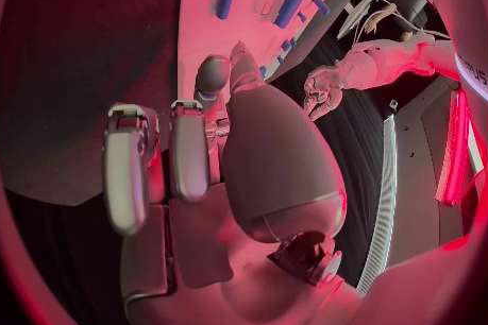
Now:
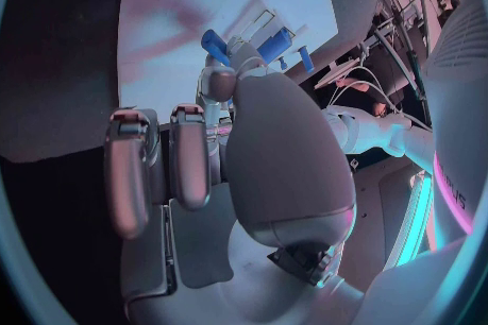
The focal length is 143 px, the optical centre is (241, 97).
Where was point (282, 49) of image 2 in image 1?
[299, 2]
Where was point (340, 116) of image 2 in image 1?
[366, 51]
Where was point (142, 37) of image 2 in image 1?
[196, 28]
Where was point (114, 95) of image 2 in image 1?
[174, 89]
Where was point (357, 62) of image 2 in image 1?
out of view
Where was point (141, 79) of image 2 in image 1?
[196, 66]
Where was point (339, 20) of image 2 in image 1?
out of view
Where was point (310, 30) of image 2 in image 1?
out of view
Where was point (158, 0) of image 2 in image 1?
out of view
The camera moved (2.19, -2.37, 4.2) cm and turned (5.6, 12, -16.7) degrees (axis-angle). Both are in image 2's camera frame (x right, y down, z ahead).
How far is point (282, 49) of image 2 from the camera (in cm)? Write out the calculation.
In image 1: (299, 2)
Lens distortion: too large to triangulate
Depth by eye ≈ 16.6 cm
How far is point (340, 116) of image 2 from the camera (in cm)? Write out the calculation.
In image 1: (366, 51)
Lens distortion: too large to triangulate
Depth by eye ≈ 37.1 cm
